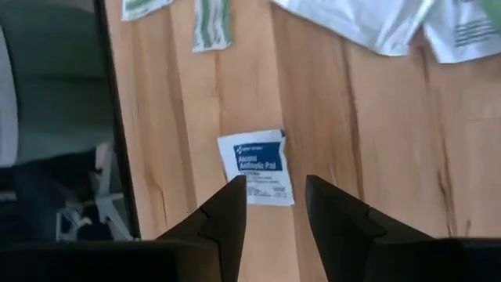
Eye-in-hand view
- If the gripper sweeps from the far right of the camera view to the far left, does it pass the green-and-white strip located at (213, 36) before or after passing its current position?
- After
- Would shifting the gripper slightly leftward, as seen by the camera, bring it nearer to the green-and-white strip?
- Yes
